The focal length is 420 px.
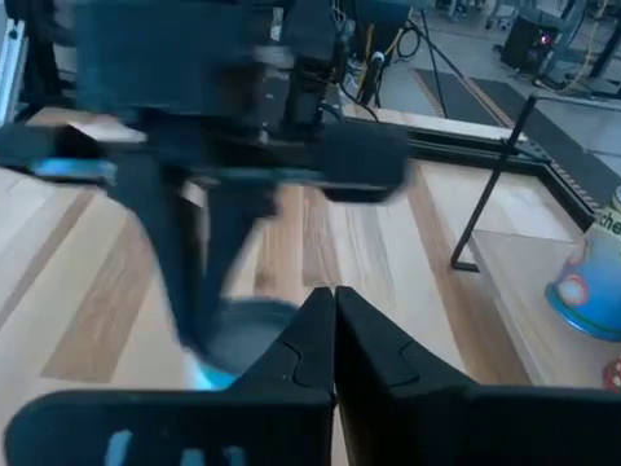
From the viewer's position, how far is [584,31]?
3.803 meters

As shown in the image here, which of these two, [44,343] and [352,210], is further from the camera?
[352,210]

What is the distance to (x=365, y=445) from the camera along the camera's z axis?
2.79 inches

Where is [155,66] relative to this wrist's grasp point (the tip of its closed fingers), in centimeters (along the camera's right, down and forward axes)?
(-5.6, -7.5, 2.8)

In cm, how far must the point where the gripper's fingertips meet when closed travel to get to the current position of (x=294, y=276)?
29.6

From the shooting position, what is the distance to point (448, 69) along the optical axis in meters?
3.857

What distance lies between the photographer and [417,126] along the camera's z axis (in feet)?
2.380

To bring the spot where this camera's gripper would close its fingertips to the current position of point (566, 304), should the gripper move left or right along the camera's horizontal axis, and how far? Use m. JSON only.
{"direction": "right", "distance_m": 0.202}

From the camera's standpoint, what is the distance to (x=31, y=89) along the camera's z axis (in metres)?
0.576

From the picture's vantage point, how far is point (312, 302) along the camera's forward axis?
93 millimetres

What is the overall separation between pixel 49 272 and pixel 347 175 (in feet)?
0.997

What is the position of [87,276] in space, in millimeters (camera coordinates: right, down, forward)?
(-197, 38, 358)

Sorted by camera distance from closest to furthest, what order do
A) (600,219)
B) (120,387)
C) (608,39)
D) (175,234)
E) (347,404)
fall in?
(347,404) → (175,234) → (120,387) → (600,219) → (608,39)

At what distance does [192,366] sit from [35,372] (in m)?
0.108

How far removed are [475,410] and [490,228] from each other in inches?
20.93

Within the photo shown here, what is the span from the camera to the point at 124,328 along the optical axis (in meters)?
0.323

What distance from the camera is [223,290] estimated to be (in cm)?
20.1

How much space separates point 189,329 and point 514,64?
4.667 m

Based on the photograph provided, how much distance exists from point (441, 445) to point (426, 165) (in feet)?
2.055

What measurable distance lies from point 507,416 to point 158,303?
0.347 metres

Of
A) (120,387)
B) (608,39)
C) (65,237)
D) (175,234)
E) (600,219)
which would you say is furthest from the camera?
(608,39)

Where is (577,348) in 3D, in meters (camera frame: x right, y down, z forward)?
(0.201, 0.088, 0.326)

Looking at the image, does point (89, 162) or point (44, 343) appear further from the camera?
point (44, 343)

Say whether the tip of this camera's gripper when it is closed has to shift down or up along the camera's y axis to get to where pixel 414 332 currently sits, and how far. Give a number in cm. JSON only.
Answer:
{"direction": "down", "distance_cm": 6.7}

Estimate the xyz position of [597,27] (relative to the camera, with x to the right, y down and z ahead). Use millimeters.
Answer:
(2475, -1778, 3782)

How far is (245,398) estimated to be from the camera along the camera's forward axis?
34mm

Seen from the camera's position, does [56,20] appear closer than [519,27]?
Yes
